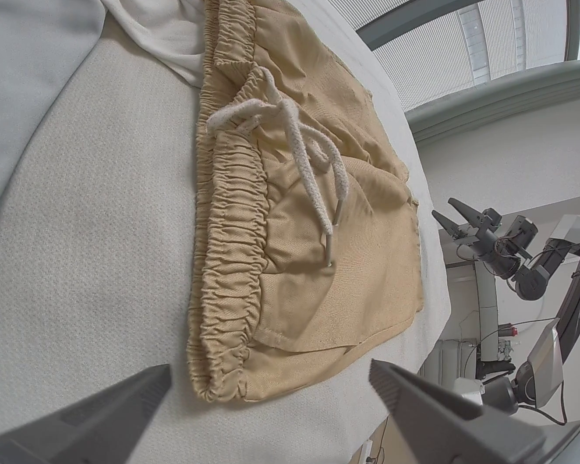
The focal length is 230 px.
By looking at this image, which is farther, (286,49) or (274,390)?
(286,49)

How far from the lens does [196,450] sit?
0.074m

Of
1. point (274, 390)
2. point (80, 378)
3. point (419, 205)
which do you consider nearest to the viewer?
point (80, 378)

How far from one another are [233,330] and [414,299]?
371 millimetres

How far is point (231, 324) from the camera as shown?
0.312ft

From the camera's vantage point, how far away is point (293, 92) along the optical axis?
0.173 meters

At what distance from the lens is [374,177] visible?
0.250m

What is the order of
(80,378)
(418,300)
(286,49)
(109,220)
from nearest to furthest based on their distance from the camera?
(80,378) < (109,220) < (286,49) < (418,300)

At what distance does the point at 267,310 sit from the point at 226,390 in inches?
1.70

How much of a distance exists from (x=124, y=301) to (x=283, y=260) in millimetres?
79

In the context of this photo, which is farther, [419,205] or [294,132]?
[419,205]

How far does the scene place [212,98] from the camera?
0.126 meters

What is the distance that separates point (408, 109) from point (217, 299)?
2006mm

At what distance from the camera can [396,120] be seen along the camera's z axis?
2.427 ft

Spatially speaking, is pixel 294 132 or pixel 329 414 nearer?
pixel 294 132

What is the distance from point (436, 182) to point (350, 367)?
209.1 cm

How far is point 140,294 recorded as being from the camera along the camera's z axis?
0.080m

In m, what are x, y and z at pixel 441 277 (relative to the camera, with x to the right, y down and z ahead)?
(0.582, 0.161, 0.769)

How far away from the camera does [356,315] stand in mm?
189

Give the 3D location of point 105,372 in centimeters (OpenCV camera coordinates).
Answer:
(-7.1, 5.4, 6.0)

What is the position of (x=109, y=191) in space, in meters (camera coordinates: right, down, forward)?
(-0.078, -0.019, 0.080)

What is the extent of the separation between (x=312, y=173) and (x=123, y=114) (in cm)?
10.5

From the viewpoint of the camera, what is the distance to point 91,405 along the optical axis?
38mm
